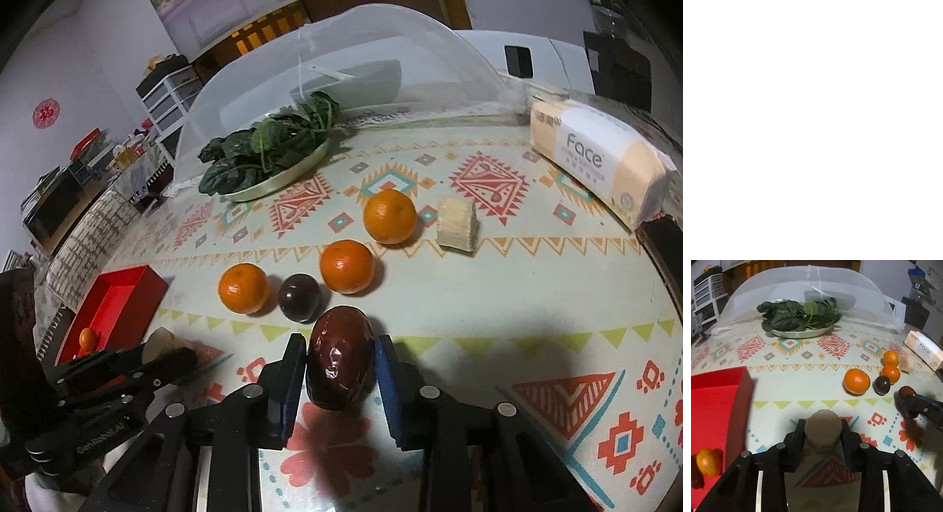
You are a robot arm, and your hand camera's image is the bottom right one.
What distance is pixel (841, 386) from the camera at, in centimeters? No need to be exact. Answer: Pixel (841, 386) sits about 17 cm away.
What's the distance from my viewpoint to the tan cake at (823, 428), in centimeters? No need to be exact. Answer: Depth: 10 cm.
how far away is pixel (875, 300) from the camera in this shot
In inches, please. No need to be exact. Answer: Estimated at 12 in.
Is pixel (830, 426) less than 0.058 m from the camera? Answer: no
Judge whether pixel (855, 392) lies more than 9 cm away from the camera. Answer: yes
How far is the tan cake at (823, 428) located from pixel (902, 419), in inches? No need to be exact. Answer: 5 in or so.
